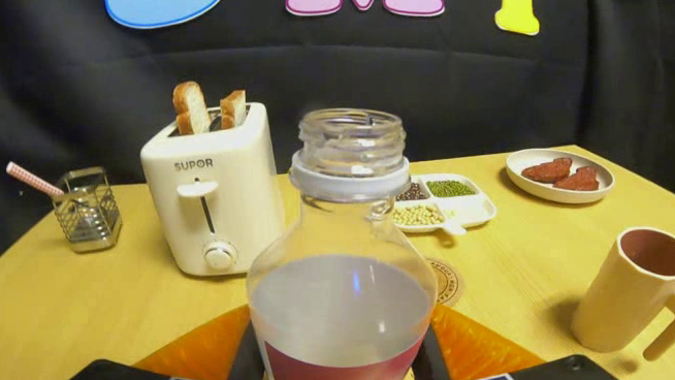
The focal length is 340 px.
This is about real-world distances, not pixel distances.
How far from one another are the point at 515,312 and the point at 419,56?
590 millimetres

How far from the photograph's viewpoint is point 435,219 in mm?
406

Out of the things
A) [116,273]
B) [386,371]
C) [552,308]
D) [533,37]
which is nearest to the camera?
[386,371]

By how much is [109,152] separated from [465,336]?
2.292ft

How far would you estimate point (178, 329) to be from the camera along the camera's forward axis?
0.828 feet

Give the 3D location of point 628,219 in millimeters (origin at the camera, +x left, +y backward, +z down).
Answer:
(-422, -357, 62)

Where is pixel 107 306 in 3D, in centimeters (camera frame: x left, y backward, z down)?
(23.7, -27.2, 14.4)

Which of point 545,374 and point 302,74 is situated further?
point 302,74

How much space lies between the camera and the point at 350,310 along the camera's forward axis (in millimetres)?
90

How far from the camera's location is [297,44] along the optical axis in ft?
1.899

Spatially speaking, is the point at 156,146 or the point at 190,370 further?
the point at 156,146

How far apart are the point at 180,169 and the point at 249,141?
0.215ft

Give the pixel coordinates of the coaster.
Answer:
(445, 281)

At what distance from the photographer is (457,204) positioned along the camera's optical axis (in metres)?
0.437

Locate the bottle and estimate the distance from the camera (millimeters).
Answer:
(341, 274), 93 millimeters

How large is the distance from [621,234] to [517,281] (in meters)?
0.126

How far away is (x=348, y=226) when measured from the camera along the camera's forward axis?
0.095 m

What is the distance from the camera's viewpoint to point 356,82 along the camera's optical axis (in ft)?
2.074

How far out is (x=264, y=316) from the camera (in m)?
0.096
